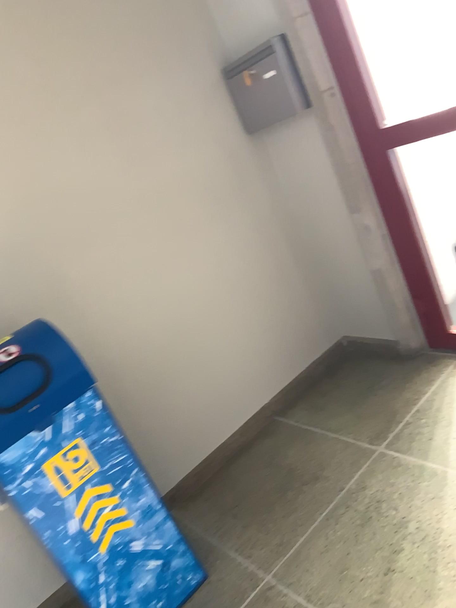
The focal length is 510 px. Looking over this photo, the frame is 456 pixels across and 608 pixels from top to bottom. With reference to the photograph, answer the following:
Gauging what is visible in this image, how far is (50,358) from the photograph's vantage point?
4.98 feet

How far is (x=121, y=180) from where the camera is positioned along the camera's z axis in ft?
7.05

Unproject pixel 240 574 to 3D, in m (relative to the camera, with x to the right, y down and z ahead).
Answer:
(0.04, 0.95, 1.77)

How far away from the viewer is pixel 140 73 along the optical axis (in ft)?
7.23

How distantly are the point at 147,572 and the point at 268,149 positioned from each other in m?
1.95

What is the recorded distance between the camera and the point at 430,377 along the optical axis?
233 centimetres

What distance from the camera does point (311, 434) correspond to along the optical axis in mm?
2334

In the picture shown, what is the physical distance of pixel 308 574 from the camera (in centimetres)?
165

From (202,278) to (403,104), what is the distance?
2245 millimetres

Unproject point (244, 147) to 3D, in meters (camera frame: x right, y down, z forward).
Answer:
(0.08, -0.77, 2.53)

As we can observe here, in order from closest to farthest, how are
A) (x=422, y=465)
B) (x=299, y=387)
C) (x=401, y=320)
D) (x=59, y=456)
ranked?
(x=59, y=456)
(x=422, y=465)
(x=401, y=320)
(x=299, y=387)

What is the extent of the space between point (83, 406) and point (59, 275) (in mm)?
663

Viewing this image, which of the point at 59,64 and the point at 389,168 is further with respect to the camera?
the point at 389,168

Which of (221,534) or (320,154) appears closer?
(221,534)

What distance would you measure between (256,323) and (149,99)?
3.82 feet

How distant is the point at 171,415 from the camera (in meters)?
2.31

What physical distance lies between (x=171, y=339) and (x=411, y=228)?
46.9 inches

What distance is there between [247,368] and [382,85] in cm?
163

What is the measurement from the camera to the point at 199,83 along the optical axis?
2367 millimetres

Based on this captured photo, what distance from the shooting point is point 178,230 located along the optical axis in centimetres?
231

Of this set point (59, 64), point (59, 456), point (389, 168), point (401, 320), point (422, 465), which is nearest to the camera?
point (59, 456)

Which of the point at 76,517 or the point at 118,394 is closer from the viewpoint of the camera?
the point at 76,517

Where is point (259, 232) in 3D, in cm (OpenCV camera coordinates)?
(15, -35, 259)
